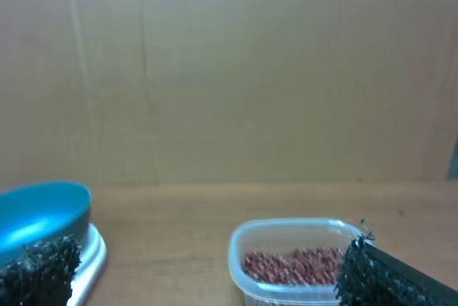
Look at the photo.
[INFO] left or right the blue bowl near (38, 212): left
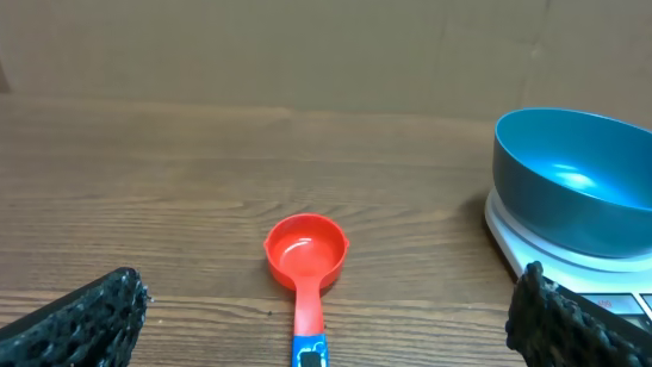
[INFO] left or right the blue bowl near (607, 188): right
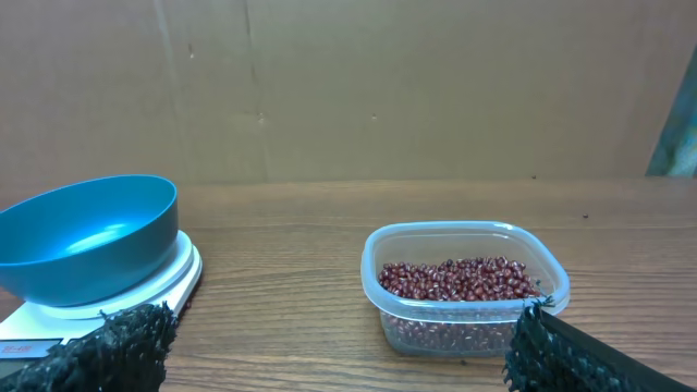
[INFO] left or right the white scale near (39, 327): left
